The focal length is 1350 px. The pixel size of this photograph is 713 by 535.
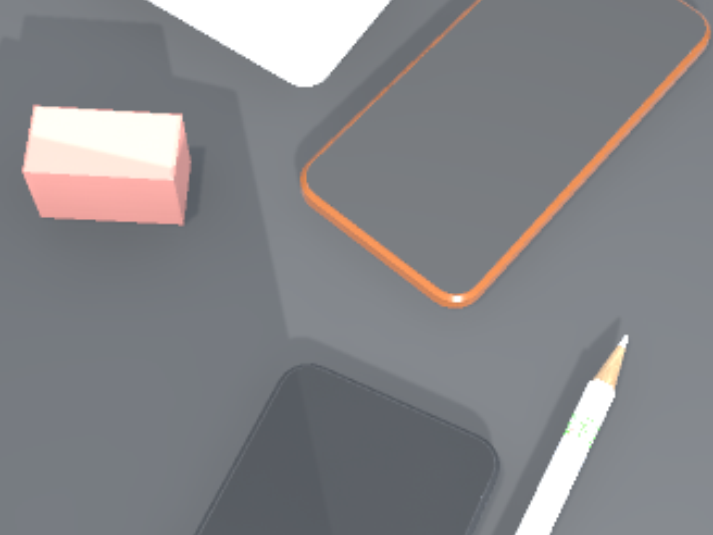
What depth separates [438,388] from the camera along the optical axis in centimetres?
43.9

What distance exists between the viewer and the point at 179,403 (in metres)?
0.44

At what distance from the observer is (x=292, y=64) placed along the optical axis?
0.48 meters

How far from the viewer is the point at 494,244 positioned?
1.488 ft

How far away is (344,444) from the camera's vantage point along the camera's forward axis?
0.42m

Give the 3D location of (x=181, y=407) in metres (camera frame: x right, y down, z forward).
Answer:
(-0.055, 0.045, 0.435)

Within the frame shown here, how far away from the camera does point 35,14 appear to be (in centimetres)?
50.3

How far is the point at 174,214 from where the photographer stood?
457 mm

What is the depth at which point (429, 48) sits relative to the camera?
1.606 feet

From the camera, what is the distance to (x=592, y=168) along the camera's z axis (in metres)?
0.47
